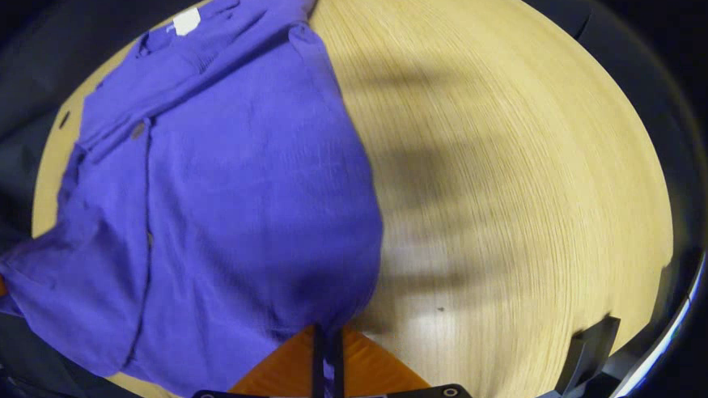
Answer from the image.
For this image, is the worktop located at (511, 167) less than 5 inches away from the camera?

no

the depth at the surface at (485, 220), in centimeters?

approx. 16 centimeters

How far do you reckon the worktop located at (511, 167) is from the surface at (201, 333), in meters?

approx. 0.27 meters

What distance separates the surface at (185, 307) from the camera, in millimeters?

approx. 152 millimeters

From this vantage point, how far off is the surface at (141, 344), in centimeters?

approx. 14 centimeters

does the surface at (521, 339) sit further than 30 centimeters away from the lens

no

